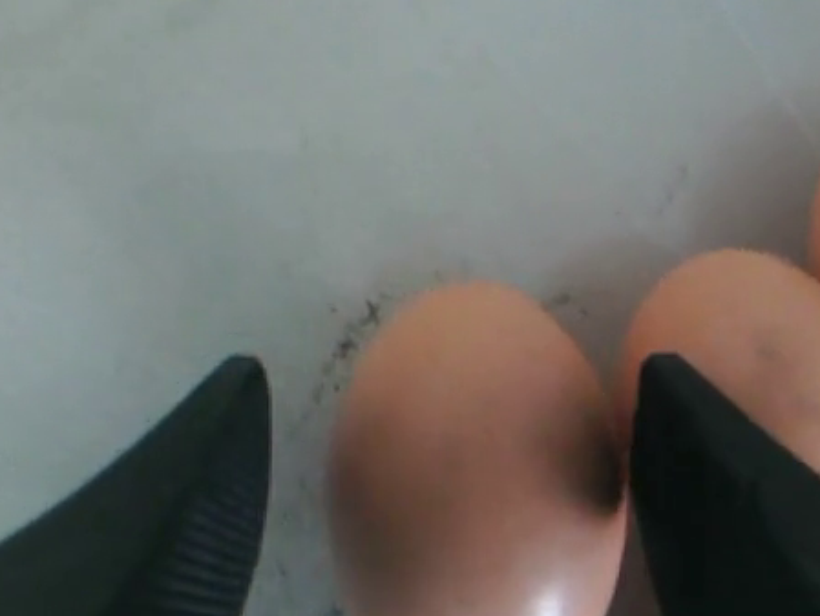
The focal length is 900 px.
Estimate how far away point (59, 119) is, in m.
0.151
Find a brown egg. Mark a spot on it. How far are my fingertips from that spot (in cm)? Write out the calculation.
Where the fingertips would meet: at (463, 418), depth ≈ 12.0 cm
Brown egg: at (477, 492), depth ≈ 11.3 cm
Forward = object depth - fingertip depth = 11.3 - 12.0 = -0.7 cm
Right of the fingertips ≈ 0.2 cm
Down from the fingertips ≈ 0.7 cm
Straight-line distance = sqrt(forward^2 + right^2 + down^2) = sqrt((-0.7)^2 + 0.2^2 + 0.7^2) = 1.0 cm
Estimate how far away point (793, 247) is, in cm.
17.8
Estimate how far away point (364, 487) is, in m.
0.118
